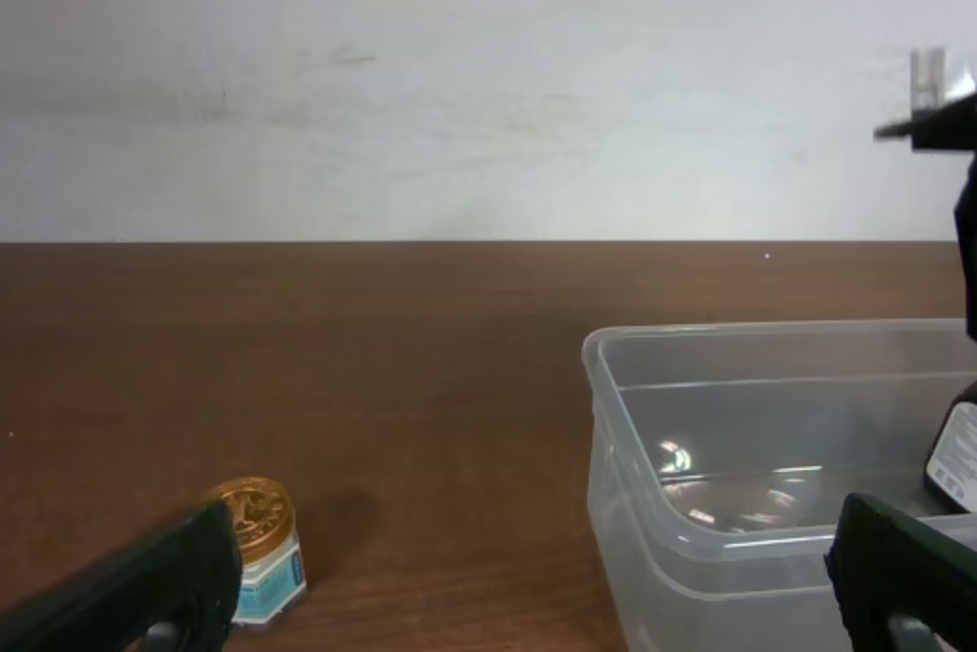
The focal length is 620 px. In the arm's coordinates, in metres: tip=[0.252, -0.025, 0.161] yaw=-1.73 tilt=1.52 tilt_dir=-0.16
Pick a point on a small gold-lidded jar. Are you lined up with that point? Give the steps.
Small gold-lidded jar: pixel (258, 535)
Going straight down, the gripper lands: below the picture
Offset right in the picture ≈ -0.101 m
Offset up in the picture ≈ 0.100 m
Picture right, in the arm's axes = (cos(yaw), sin(yaw)) = (cos(-1.73), sin(-1.73)) = (-0.159, -0.987)
Picture up, in the arm's axes = (-sin(yaw), cos(yaw)) = (0.987, -0.159)
Move = offset right * picture right + offset up * picture up = -0.101 * (-0.159, -0.987) + 0.100 * (0.987, -0.159) = (0.115, 0.084) m
Goal = tip + move = (0.252, -0.025) + (0.115, 0.084) = (0.367, 0.059) m
Length of the move = sqrt(0.115^2 + 0.084^2) = 0.142 m
Lined up (within 0.02 m)? 0.142 >= 0.02, so no
